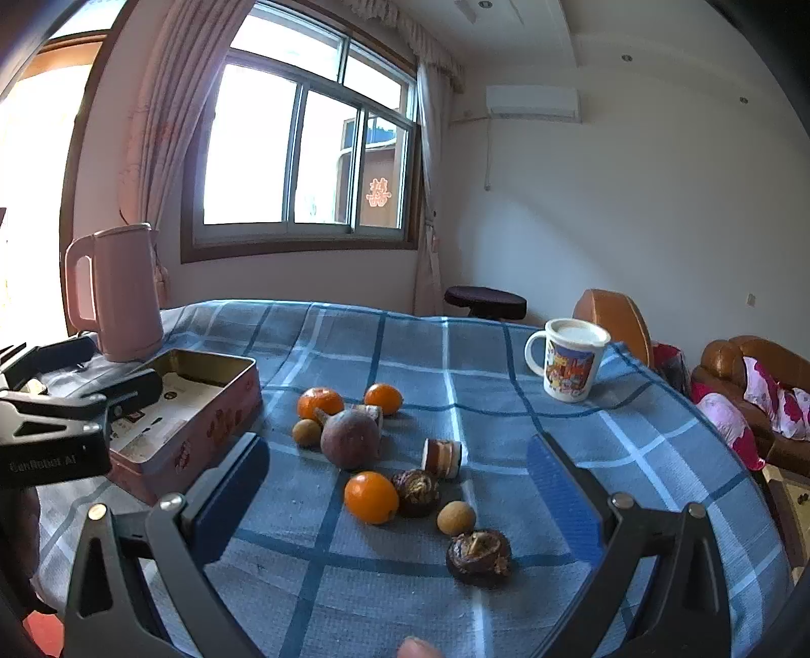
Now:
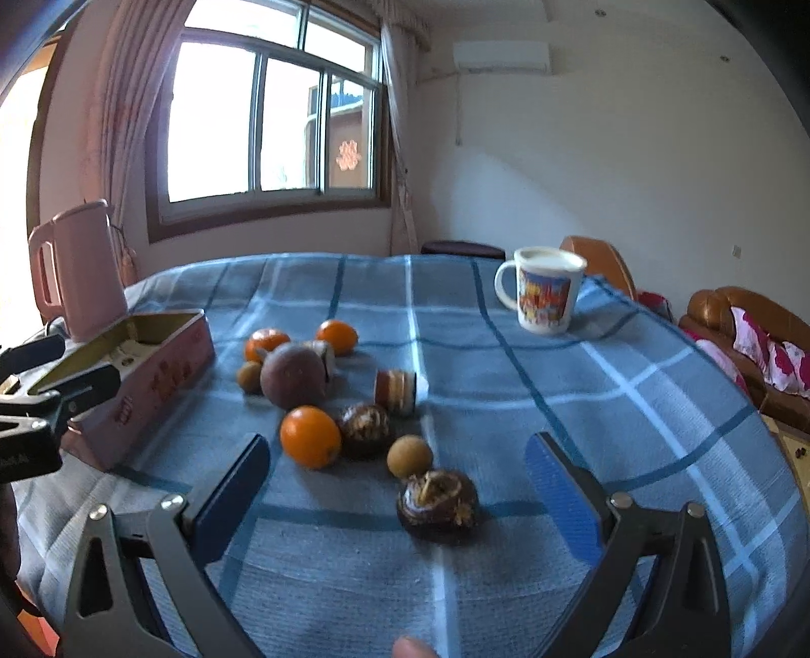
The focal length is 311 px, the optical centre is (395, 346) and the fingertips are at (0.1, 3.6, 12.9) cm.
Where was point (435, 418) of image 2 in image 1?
[474, 483]
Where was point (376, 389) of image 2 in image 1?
[426, 457]
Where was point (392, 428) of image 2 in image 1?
[440, 492]
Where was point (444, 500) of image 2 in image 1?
[487, 554]
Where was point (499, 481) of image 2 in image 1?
[526, 538]
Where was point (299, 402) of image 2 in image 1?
[358, 465]
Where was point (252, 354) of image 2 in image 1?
[308, 411]
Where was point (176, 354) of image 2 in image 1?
[231, 403]
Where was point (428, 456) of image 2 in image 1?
[473, 518]
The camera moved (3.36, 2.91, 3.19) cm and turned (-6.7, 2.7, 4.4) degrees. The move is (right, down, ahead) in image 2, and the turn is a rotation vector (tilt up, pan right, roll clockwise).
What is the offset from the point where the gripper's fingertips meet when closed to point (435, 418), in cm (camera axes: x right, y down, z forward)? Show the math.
Match in image 1: (474, 483)
Lens distortion: too large to triangulate
Estimated depth ≈ 22.1 cm
Right of the camera ≈ 2.9 cm
Down from the camera ≈ 5.3 cm
From the fingertips = (right, down, depth) − fingertips = (2.9, 5.3, 22.1) − (0.1, 3.6, 12.9) = (2.8, 1.7, 9.2) cm
Would the fingertips close on that exact spot? no
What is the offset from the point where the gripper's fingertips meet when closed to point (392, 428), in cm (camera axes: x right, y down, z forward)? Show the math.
Match in image 1: (440, 492)
Lens distortion: too large to triangulate
Estimated depth ≈ 20.1 cm
Right of the camera ≈ -0.2 cm
Down from the camera ≈ 5.5 cm
From the fingertips = (right, down, depth) − fingertips = (-0.2, 5.5, 20.1) − (0.1, 3.6, 12.9) = (-0.3, 1.9, 7.2) cm
Would the fingertips close on that exact spot? no
